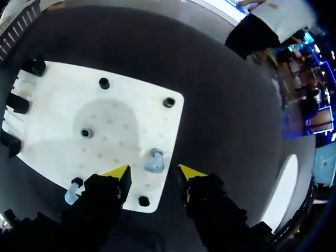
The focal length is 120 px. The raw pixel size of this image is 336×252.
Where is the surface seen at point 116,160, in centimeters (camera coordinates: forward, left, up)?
(12.0, 5.4, -3.8)

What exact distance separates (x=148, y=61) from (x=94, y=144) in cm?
12.5

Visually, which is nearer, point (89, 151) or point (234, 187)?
point (89, 151)

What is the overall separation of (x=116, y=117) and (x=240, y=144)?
191 millimetres

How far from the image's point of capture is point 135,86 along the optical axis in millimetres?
135

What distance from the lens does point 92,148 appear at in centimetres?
11.4

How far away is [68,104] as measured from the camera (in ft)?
0.357

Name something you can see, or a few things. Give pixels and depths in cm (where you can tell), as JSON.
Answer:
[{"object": "white board", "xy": [51, 98]}, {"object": "counter", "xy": [224, 75], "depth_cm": 18.7}, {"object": "black peg", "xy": [144, 202], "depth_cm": 11.4}, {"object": "pale blue earbud", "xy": [154, 161]}]

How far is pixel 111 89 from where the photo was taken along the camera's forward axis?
126 mm

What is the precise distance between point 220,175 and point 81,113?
20.4 cm

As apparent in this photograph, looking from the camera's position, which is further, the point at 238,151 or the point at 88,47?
the point at 238,151

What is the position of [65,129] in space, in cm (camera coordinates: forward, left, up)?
(10.5, 11.8, -0.6)

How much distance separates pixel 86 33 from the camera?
0.404 feet

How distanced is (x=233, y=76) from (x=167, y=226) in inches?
10.75

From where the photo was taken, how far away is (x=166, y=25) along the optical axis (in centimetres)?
16.7

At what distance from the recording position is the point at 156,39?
157 millimetres

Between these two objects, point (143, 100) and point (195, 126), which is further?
point (195, 126)

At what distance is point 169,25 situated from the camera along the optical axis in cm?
16.9
